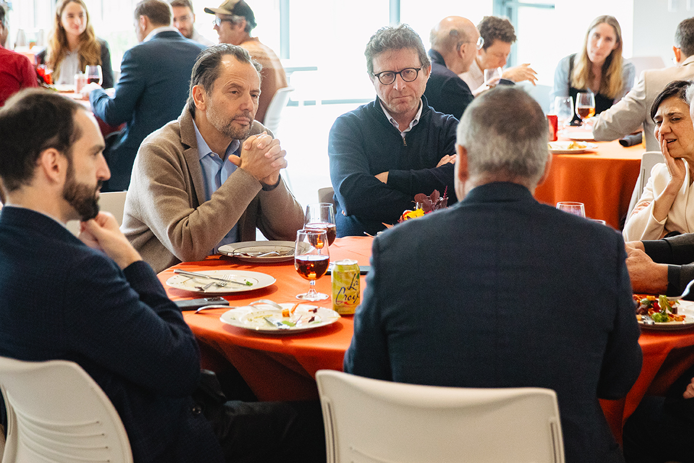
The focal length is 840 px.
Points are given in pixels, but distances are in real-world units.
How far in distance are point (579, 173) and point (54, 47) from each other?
4.55 metres

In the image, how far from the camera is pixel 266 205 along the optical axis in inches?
117

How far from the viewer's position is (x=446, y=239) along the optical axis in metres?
1.47

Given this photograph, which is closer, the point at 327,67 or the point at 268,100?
the point at 268,100

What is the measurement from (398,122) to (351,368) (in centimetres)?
194

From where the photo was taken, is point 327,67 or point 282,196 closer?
point 282,196

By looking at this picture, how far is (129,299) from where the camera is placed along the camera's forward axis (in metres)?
1.62

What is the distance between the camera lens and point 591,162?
14.5ft

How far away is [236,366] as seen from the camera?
2.07 metres

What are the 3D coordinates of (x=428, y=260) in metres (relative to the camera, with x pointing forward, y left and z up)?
(1.46, -0.14, -0.05)

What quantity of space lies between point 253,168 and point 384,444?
144cm

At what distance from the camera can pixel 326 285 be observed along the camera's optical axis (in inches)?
94.7

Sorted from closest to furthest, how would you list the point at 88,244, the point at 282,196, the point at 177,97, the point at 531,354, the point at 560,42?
1. the point at 531,354
2. the point at 88,244
3. the point at 282,196
4. the point at 177,97
5. the point at 560,42

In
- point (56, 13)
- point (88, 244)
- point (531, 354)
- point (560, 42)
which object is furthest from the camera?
point (560, 42)

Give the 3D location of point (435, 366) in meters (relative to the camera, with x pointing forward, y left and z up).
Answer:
(1.48, -0.16, -0.24)

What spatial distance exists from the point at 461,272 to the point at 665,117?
1.94 meters

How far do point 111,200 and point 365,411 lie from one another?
6.71 feet

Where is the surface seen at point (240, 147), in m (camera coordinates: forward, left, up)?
(3.01, 0.38, 0.30)

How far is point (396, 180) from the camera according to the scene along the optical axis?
10.5ft

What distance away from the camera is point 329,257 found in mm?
2405

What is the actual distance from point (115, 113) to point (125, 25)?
19.3 ft

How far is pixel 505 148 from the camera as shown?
1513mm

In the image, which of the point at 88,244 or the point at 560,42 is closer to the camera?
the point at 88,244
